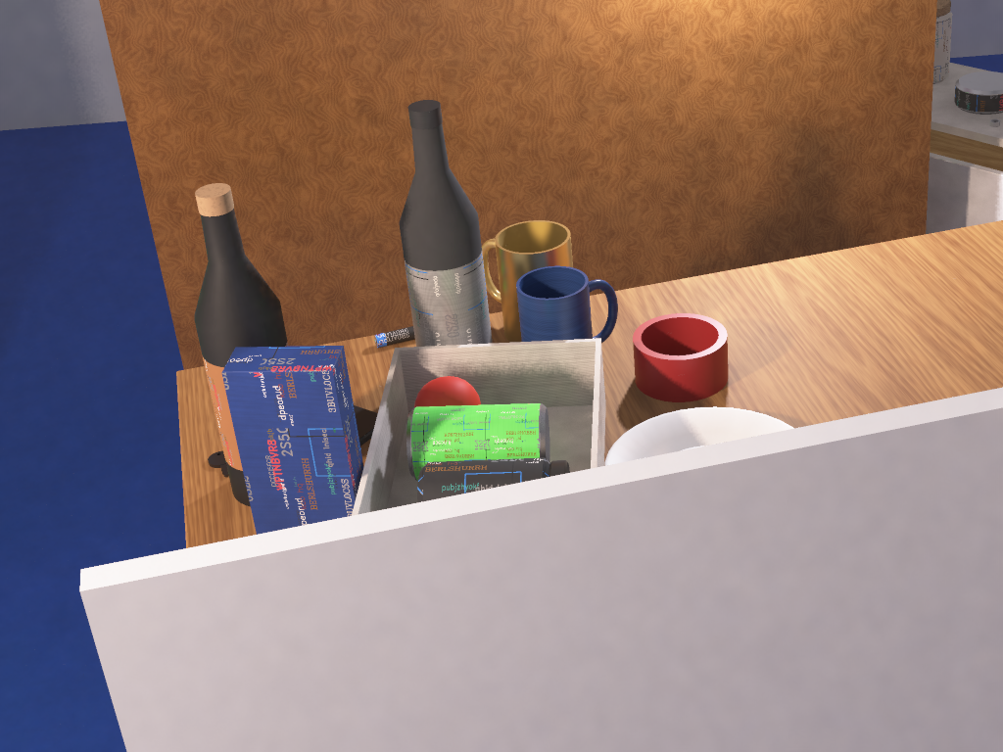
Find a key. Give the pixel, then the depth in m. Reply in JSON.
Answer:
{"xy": [218, 462], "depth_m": 1.507}

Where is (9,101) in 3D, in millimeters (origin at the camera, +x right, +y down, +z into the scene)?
(-1542, -861, 4919)

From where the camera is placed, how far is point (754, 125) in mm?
1944

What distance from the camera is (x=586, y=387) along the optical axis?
1523 millimetres

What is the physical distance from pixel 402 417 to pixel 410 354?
0.201 ft

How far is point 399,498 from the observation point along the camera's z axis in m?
1.427

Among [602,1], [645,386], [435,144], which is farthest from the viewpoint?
[602,1]

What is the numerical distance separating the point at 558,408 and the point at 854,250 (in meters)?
0.449

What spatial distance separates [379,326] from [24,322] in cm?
209.1

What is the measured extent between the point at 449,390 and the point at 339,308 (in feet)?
1.761

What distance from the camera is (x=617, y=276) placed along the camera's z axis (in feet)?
6.592

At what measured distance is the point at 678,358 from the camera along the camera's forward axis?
1.505 meters

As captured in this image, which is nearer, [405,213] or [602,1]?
[405,213]

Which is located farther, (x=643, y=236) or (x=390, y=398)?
(x=643, y=236)

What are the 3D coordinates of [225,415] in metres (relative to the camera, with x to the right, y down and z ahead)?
(-0.245, 0.035, 1.397)

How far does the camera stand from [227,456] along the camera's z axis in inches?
56.27

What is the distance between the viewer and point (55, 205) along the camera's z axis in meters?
4.413

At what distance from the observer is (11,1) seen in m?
4.752
